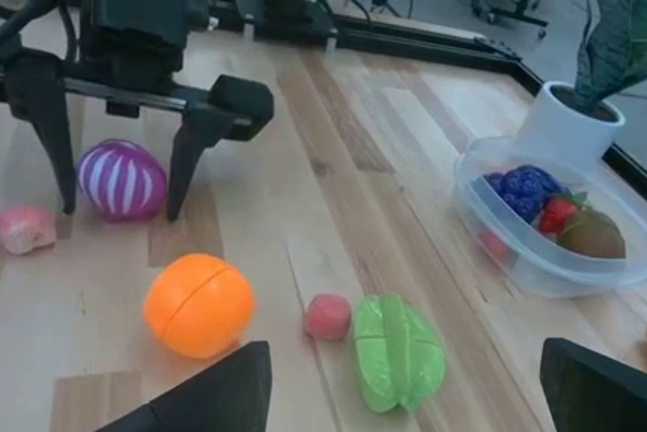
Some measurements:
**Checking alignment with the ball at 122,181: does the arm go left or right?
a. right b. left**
b. left

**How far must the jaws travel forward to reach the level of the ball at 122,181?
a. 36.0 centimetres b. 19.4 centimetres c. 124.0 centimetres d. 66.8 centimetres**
b. 19.4 centimetres

